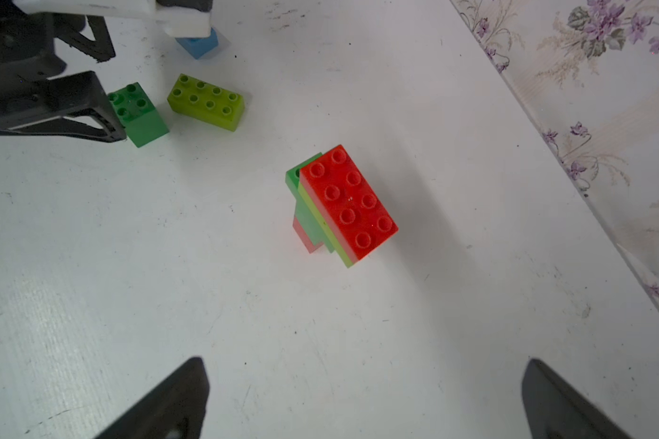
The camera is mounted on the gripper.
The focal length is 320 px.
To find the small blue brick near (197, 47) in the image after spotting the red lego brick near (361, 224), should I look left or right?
Left

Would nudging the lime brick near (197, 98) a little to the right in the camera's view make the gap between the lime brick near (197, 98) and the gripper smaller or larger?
Smaller

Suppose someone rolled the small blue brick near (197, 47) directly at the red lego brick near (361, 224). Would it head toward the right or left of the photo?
Right

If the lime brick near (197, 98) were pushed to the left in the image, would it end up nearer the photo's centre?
No

